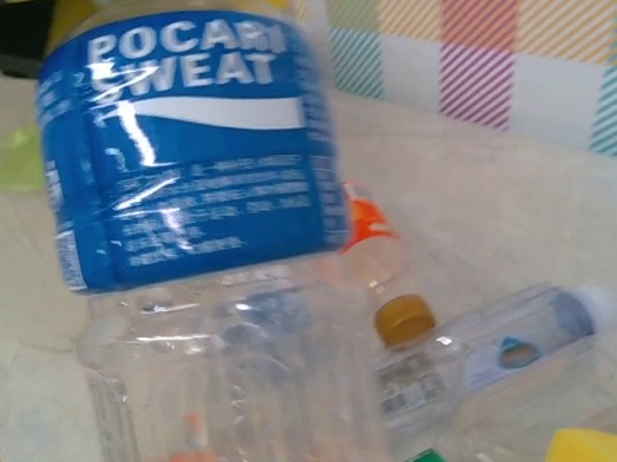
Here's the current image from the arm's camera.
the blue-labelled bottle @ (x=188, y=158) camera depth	3.6 inches
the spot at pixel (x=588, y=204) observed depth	19.4 inches
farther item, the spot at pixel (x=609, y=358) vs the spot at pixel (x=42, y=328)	the spot at pixel (x=42, y=328)
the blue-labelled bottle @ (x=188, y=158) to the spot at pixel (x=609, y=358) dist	14.3 inches
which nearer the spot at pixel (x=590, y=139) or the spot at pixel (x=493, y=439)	the spot at pixel (x=493, y=439)
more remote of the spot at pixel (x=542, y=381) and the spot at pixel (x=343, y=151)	the spot at pixel (x=343, y=151)
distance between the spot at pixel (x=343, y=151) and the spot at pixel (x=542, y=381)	14.6 inches
